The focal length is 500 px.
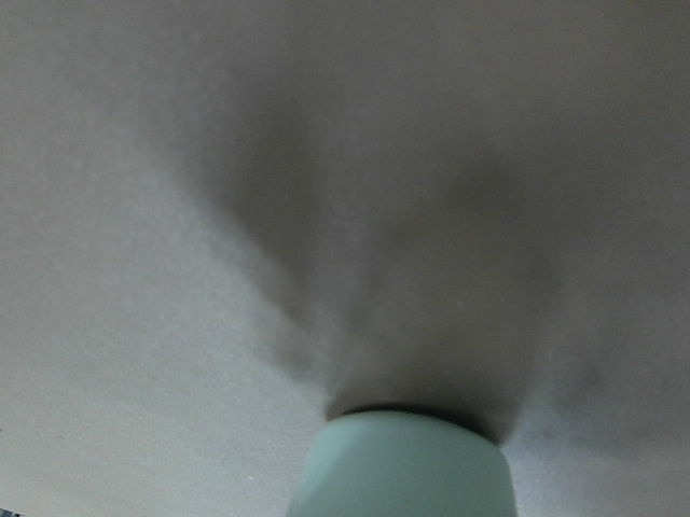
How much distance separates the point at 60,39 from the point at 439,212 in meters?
0.056

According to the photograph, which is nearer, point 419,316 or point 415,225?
point 415,225

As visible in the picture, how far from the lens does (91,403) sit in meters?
0.187

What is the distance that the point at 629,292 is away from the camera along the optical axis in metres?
0.082

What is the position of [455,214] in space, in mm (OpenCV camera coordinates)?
(17, -7, 75)

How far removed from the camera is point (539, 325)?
9.4cm

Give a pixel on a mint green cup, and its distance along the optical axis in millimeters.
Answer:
(404,474), 117 millimeters

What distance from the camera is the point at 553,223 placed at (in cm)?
7.3

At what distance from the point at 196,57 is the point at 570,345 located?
82mm

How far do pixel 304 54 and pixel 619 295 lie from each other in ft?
0.207

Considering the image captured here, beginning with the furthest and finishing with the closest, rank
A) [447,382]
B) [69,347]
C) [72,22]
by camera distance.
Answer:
1. [69,347]
2. [447,382]
3. [72,22]

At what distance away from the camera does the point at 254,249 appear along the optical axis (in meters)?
0.092

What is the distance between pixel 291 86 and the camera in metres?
0.063

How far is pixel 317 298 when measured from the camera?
0.331 ft

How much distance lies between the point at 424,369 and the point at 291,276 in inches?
1.64

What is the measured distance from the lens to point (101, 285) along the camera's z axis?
0.371 feet

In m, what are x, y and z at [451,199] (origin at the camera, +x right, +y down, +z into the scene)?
(0.015, -0.009, 0.073)

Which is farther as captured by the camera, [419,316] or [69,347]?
[69,347]
